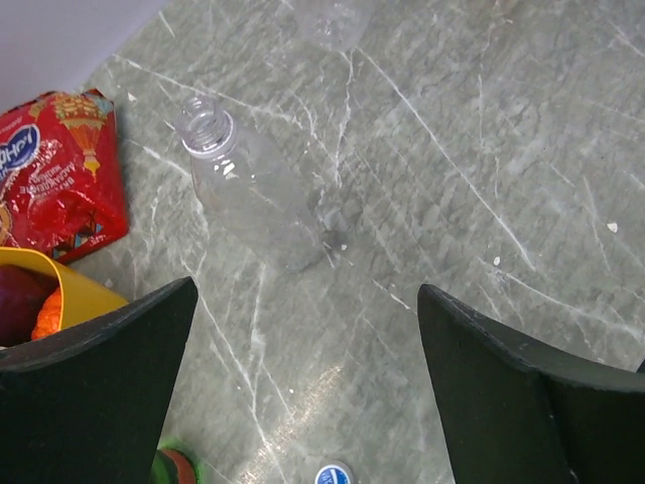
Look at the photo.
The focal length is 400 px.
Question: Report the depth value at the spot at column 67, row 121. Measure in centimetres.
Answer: 43.7 cm.

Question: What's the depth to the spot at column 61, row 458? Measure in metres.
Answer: 0.075 m.

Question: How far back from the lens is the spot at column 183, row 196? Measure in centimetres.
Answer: 44.8 cm.

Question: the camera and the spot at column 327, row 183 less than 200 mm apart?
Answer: No.

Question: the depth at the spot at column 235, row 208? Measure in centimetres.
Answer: 25.6 cm.

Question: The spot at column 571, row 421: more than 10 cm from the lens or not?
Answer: No.

